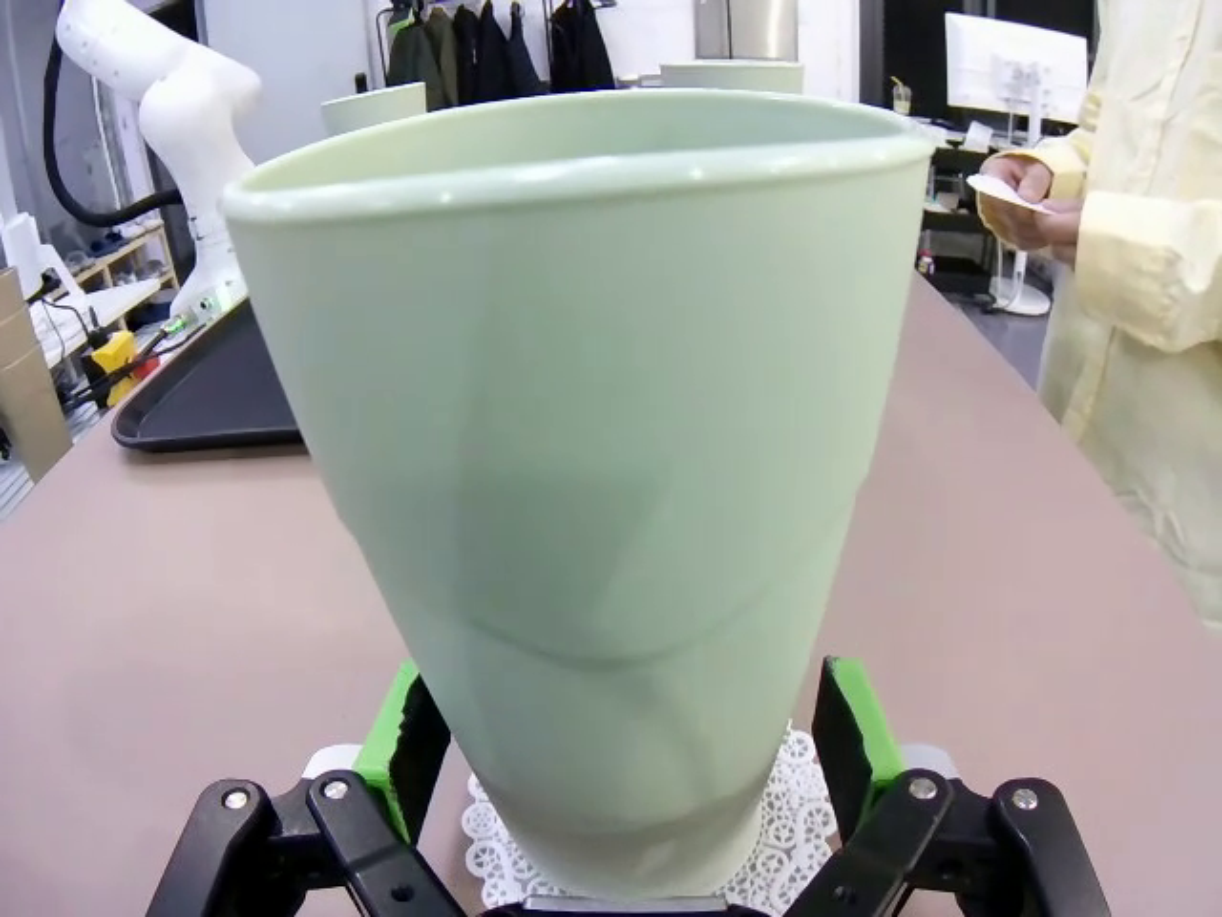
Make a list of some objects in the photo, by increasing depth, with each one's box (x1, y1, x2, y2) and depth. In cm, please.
white lace doily: [462, 728, 836, 917]; 16.0 cm
black tray: [111, 302, 302, 453]; 39.9 cm
cardboard box: [0, 269, 73, 481]; 55.1 cm
yellow plastic object: [88, 331, 137, 407]; 74.4 cm
white monitor: [945, 13, 1088, 124]; 216.2 cm
dark jacket: [453, 6, 479, 105]; 324.7 cm
dark jacket: [424, 6, 458, 107]; 325.6 cm
dark jacket: [550, 0, 615, 92]; 332.2 cm
dark jacket: [475, 0, 514, 103]; 333.0 cm
dark jacket: [386, 21, 445, 111]; 333.2 cm
dark jacket: [508, 2, 544, 97]; 341.2 cm

